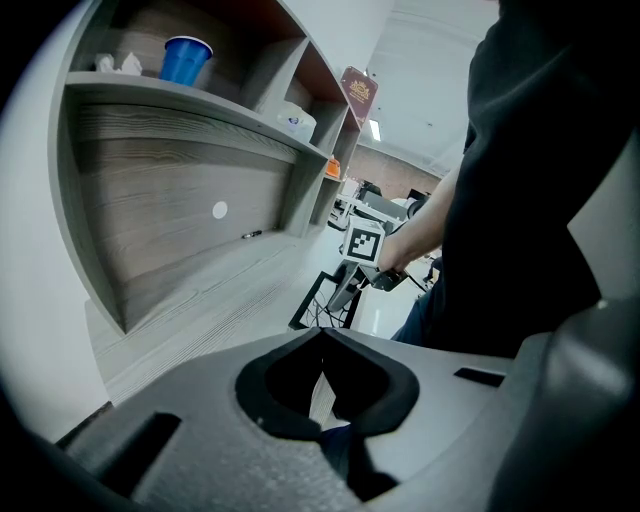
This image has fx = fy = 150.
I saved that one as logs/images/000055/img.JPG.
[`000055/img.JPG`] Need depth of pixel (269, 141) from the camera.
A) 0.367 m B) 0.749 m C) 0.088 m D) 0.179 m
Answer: A
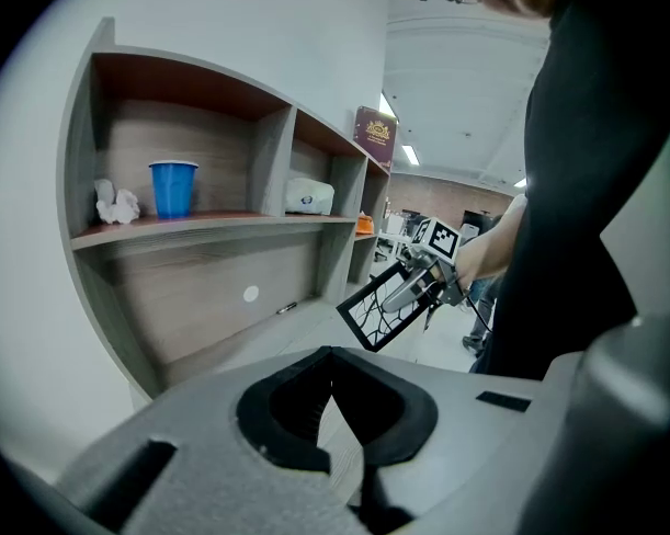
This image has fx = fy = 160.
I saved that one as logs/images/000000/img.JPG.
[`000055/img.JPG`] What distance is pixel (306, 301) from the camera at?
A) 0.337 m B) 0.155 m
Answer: A
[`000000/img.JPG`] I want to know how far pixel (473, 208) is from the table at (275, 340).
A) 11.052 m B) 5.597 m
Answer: B
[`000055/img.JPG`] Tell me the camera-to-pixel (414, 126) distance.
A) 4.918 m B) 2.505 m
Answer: B
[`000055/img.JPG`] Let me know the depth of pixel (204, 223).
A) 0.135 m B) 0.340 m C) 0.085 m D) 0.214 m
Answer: B
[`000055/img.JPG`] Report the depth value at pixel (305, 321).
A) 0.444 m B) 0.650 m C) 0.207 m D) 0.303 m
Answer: D
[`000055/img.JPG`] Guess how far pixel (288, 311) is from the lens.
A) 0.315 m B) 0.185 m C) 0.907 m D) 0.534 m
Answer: A
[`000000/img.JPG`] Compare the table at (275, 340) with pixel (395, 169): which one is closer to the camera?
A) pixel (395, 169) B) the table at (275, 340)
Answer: B
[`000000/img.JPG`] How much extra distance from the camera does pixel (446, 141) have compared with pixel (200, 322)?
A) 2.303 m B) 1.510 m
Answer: A
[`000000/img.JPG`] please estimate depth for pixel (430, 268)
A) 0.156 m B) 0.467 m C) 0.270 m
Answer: C
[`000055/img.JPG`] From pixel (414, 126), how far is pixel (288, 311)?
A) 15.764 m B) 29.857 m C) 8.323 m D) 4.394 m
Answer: D
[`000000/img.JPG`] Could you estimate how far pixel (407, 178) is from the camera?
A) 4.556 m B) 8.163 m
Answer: A
